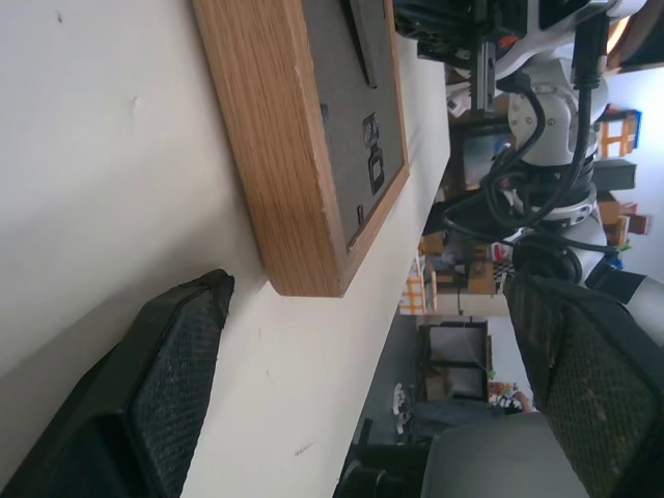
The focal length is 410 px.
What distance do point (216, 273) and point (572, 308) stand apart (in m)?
0.07

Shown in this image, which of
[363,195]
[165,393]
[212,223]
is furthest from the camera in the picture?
[363,195]

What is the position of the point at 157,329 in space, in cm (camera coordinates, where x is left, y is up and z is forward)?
(2.8, -1.3, 6.6)

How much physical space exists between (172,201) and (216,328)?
0.096 feet

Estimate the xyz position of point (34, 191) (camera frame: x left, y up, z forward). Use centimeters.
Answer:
(4.7, 0.9, 6.5)

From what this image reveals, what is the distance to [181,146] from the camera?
0.09 metres

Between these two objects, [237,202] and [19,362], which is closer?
[19,362]

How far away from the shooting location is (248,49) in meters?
0.09

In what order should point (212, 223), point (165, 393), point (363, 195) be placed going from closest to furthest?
point (165, 393), point (212, 223), point (363, 195)

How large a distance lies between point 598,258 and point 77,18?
38.3 cm

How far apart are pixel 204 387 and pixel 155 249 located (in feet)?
0.10

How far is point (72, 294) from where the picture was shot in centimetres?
7.1

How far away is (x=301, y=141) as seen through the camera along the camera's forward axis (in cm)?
9.5

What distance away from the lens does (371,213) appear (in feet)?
0.50

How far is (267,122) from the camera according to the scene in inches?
3.77

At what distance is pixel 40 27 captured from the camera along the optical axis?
6.3 centimetres

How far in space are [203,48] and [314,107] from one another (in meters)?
0.03

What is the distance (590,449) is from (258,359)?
0.280 ft

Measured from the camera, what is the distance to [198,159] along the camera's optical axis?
3.77 inches

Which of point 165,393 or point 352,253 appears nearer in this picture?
point 165,393

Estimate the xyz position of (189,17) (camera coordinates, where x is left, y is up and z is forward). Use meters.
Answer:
(0.032, 0.053, 0.091)

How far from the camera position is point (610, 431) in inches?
2.48
